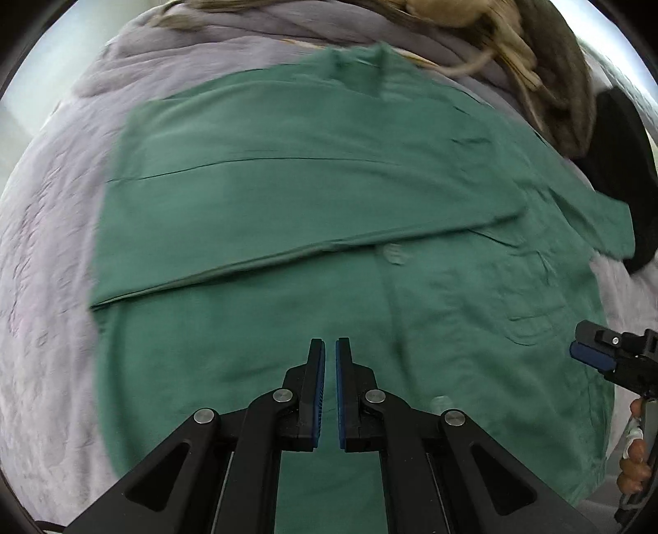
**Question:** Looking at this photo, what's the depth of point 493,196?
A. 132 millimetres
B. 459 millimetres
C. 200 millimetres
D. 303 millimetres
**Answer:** C

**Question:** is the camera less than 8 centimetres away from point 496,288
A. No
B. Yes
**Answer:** A

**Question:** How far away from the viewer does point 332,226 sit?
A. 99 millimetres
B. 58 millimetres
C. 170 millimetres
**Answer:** C

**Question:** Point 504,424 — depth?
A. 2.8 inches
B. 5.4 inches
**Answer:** B

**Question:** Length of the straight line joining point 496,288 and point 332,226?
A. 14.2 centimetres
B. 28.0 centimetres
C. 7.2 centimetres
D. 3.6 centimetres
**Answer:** A

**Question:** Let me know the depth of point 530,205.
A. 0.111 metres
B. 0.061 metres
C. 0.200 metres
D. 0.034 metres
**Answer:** C

